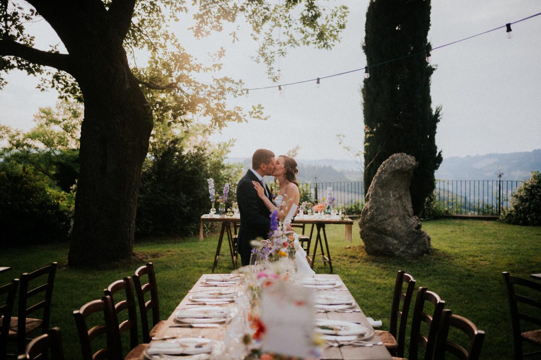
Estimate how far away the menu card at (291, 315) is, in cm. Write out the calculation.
Edge pixels: (288, 281), (288, 356)
Real size ≈ 22.0 cm
Size in the image = 356 - 281 = 75 px
Focal length ≈ 350 px
Distance = focal length × real size / size in the image = 350 × 22.0 / 75 = 102.7 cm
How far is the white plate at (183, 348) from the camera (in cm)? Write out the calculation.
Edge pixels: (145, 349), (213, 349)
Real size ≈ 34.0 cm
Size in the image = 213 - 145 = 68 px
Distance = focal length × real size / size in the image = 350 × 34.0 / 68 = 175.0 cm
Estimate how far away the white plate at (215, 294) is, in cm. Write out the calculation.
Edge pixels: (190, 294), (236, 294)
Real size ≈ 33.8 cm
Size in the image = 236 - 190 = 46 px
Distance = focal length × real size / size in the image = 350 × 33.8 / 46 = 257.2 cm
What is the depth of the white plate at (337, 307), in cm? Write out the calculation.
Edge pixels: (315, 306), (354, 306)
Real size ≈ 26.7 cm
Size in the image = 354 - 315 = 39 px
Distance = focal length × real size / size in the image = 350 × 26.7 / 39 = 239.6 cm
